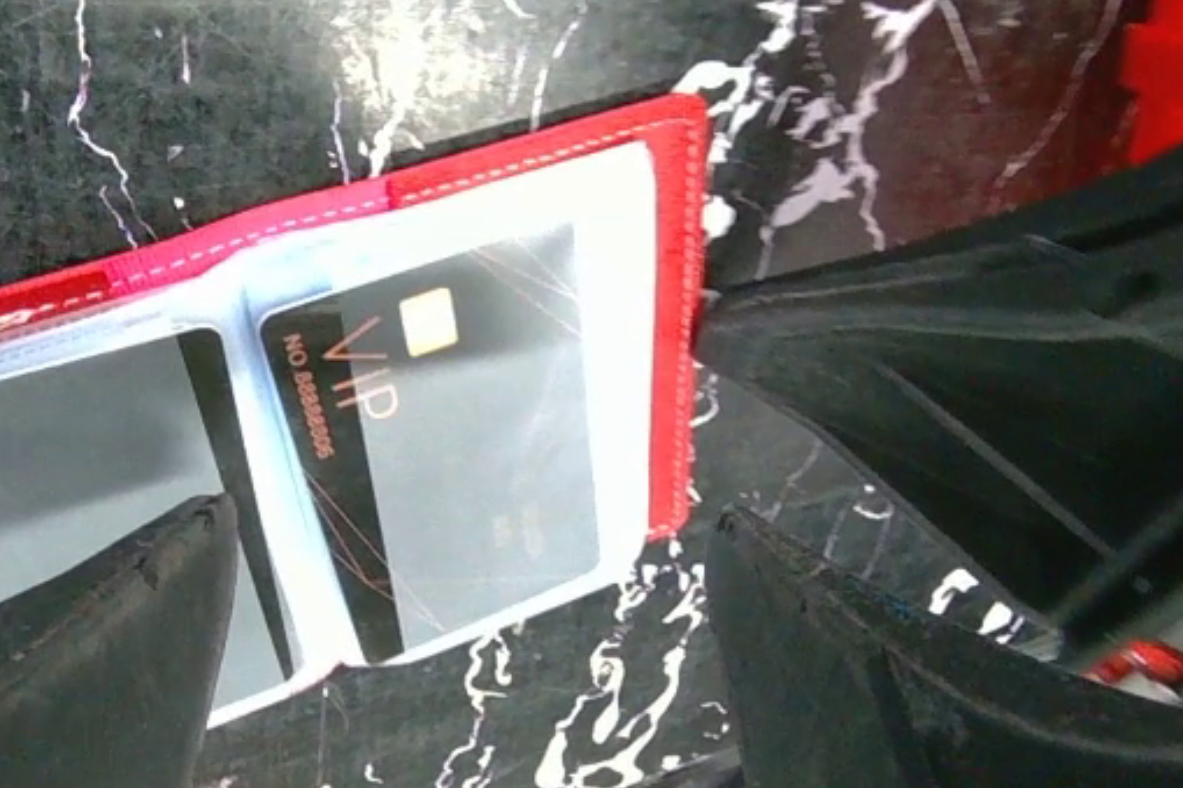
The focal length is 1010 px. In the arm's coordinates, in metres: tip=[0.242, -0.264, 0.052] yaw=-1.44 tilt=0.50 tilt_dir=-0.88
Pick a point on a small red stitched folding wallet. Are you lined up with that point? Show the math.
Small red stitched folding wallet: pixel (386, 359)
Where the gripper would land: (394, 416)
Gap right in the image ≈ -0.001 m
Gap up in the image ≈ 0.010 m
Image right, in the arm's axes = (cos(yaw), sin(yaw)) = (cos(-1.44), sin(-1.44)) = (0.130, -0.991)
Image up, in the arm's axes = (-sin(yaw), cos(yaw)) = (0.991, 0.130)
Move = gap right · image right + gap up · image up = -0.001 · (0.130, -0.991) + 0.010 · (0.991, 0.130) = (0.010, 0.002) m
Target = tip + move = (0.242, -0.264) + (0.010, 0.002) = (0.252, -0.262) m
Length of the move = √(0.010² + 0.002²) = 0.010 m
Lined up (within 0.02 m)? 0.010 < 0.02, so yes
